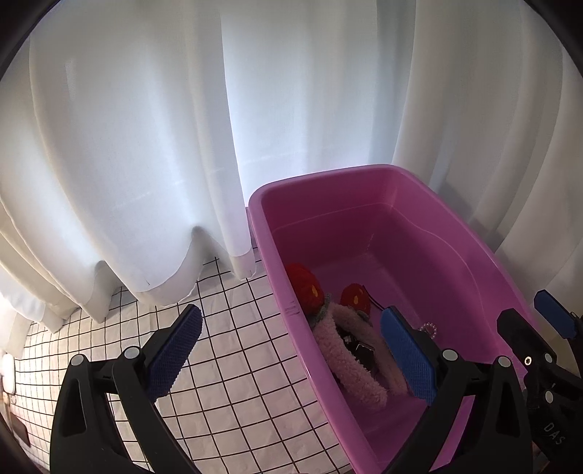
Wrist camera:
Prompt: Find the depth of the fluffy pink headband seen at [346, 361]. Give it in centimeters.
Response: 20.1 cm.

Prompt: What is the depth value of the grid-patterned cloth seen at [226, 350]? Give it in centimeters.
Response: 31.1 cm.

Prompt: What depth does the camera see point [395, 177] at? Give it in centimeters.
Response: 31.4 cm.

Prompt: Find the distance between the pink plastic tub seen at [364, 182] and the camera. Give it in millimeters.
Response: 316 mm.

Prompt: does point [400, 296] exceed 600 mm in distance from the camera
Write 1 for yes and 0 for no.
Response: 0

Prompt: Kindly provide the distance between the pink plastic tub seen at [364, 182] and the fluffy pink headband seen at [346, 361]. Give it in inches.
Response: 9.7 in.

